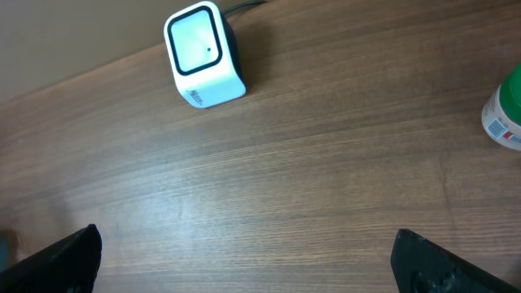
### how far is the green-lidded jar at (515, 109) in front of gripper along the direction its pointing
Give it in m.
0.160 meters from the fingertips.

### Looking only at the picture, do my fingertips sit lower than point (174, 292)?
No.

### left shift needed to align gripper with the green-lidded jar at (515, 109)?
No

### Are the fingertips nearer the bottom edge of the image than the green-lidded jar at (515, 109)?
Yes.

